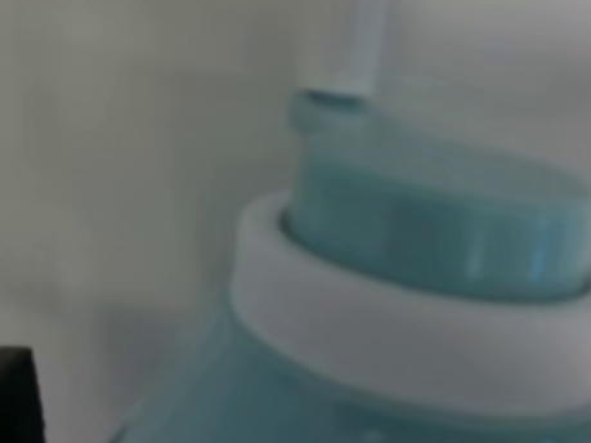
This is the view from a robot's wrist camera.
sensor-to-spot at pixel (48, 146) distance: 6 inches
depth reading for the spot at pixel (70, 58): 6 inches
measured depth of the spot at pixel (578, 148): 5 inches
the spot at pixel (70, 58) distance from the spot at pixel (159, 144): 1 inch
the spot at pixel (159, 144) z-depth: 6 inches
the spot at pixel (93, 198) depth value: 6 inches
